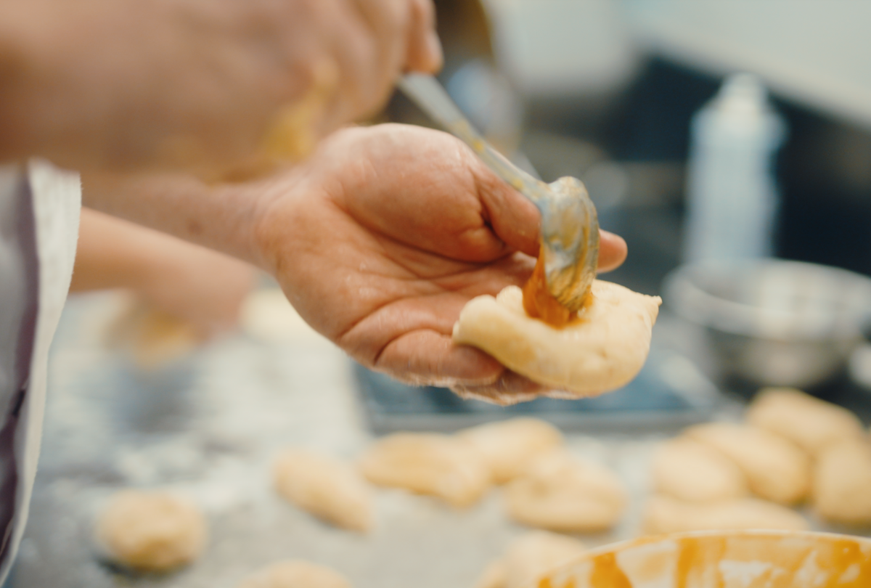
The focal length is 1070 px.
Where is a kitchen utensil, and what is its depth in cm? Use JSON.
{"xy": [548, 199], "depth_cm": 43.3}
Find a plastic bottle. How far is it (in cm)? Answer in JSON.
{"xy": [732, 174], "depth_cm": 100.9}
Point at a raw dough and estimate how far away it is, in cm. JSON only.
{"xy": [569, 345], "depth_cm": 46.0}
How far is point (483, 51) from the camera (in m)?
0.96
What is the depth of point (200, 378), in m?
0.83
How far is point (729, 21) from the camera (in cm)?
114.7
